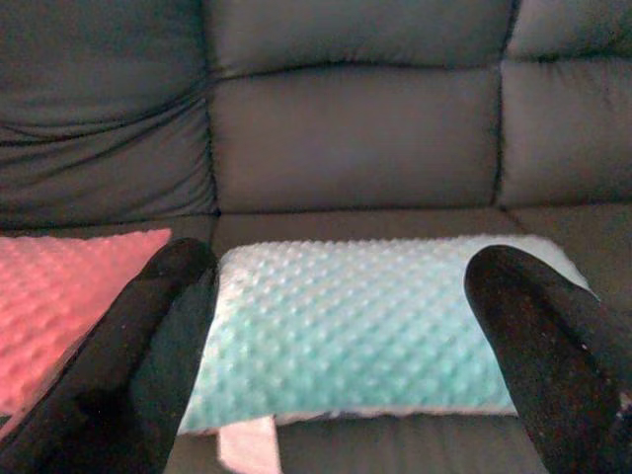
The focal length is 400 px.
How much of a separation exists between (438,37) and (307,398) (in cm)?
61.4

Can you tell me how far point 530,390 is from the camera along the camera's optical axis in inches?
2.99

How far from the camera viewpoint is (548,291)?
0.245 feet

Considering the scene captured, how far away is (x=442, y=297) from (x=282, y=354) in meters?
0.166

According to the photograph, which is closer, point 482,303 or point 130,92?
point 482,303

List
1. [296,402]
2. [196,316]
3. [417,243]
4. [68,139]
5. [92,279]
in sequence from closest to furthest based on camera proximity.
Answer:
[196,316] < [296,402] < [92,279] < [417,243] < [68,139]

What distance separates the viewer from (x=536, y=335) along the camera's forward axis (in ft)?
0.241

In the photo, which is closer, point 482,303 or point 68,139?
point 482,303

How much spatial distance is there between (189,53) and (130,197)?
0.258 metres

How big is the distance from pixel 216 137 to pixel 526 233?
568 mm

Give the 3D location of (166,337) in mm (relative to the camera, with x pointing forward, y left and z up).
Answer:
(67, 26, -17)

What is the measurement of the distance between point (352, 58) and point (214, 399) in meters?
0.582

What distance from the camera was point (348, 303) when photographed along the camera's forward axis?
1.268 feet

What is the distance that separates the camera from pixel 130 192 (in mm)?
663

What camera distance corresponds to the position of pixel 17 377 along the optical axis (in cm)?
34.6

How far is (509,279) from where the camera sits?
0.085m

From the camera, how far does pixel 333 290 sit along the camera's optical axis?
401mm

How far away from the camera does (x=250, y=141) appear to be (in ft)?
2.272

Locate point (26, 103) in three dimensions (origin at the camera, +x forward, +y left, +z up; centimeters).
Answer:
(59.1, 44.2, 20.3)

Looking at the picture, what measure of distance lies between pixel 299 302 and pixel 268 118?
40.7 centimetres

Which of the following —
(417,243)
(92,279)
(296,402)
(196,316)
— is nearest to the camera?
(196,316)

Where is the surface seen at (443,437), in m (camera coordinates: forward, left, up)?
(0.362, -0.114, -0.184)

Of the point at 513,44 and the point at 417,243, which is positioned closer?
the point at 417,243
